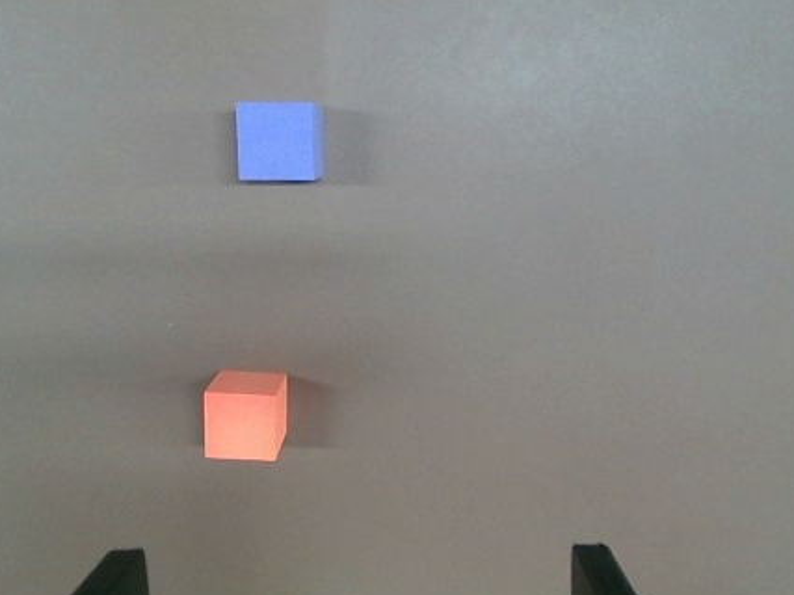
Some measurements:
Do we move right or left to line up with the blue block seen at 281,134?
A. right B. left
B
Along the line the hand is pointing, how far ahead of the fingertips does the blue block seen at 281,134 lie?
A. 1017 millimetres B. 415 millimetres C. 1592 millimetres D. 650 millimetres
B
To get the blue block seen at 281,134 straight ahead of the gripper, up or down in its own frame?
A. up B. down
A
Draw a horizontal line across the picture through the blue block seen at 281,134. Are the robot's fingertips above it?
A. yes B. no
B
